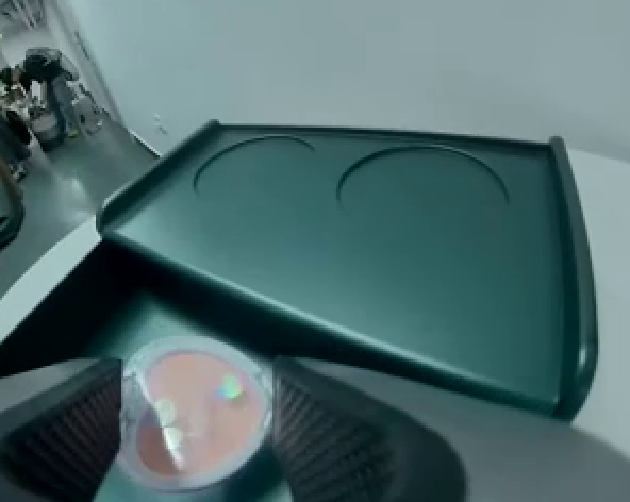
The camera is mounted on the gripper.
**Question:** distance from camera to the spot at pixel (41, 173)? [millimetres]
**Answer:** Roughly 2262 millimetres.

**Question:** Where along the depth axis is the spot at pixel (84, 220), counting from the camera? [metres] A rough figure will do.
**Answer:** Maybe 1.61 metres.

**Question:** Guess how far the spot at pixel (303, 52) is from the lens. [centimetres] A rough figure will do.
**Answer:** Roughly 49 centimetres.

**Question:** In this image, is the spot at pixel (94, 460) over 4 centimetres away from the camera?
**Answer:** yes

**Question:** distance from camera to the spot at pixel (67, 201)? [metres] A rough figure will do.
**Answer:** Looks like 1.82 metres.

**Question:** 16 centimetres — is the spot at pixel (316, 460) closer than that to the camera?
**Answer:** yes

